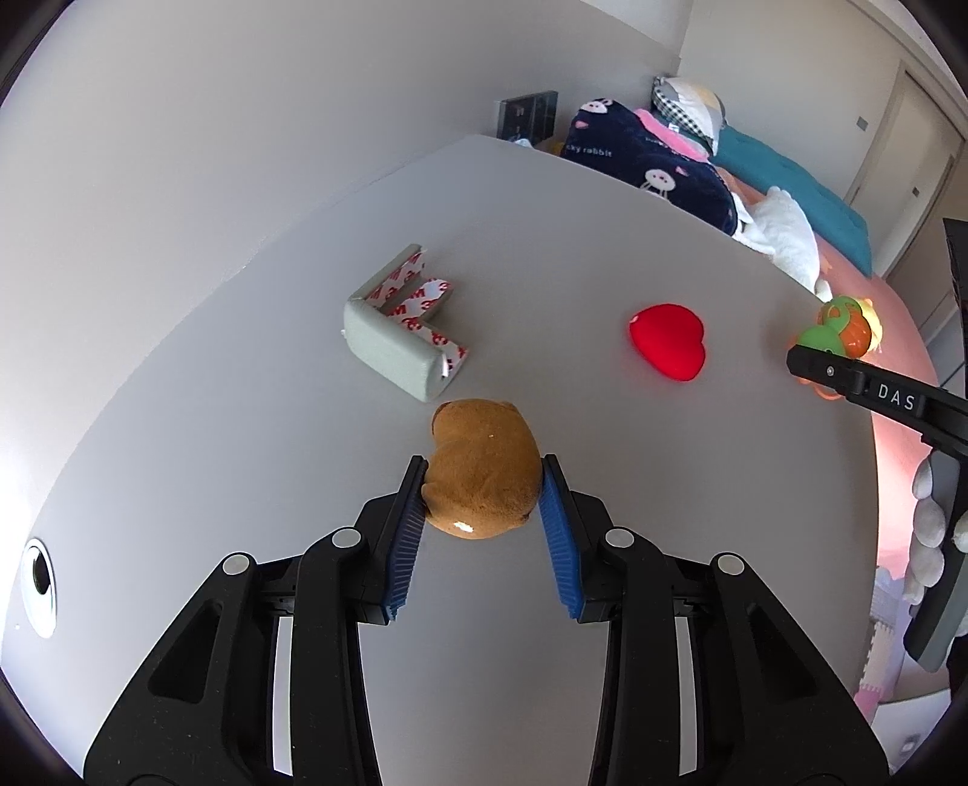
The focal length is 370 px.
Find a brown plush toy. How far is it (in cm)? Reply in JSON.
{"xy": [482, 481], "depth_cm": 9.6}
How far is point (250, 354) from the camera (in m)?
0.170
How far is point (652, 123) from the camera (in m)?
0.461
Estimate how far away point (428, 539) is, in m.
0.132
